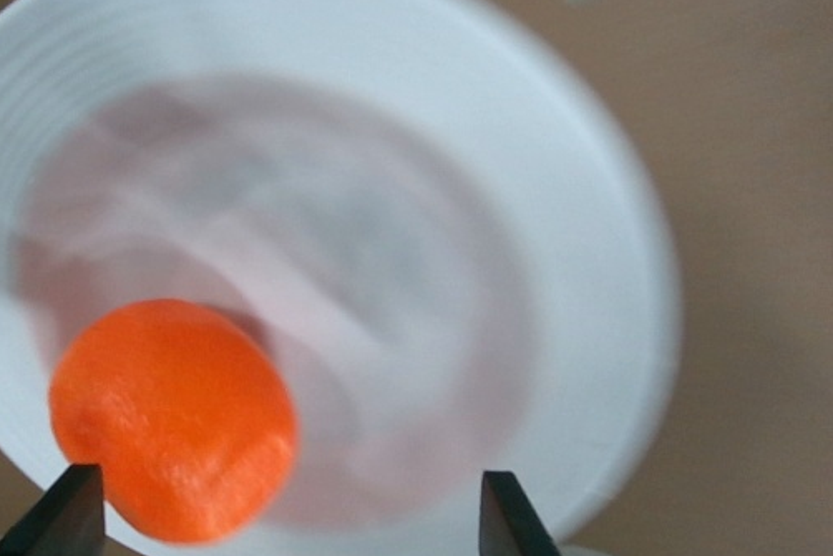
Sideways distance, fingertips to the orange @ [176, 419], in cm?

Should be 3.1 cm to the left.

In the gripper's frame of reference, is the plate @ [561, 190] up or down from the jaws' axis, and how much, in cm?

The gripper should go 8.1 cm up.

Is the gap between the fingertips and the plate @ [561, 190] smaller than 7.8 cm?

no

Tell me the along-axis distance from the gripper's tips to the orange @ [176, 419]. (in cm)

Roughly 0.6 cm ahead of the tips.

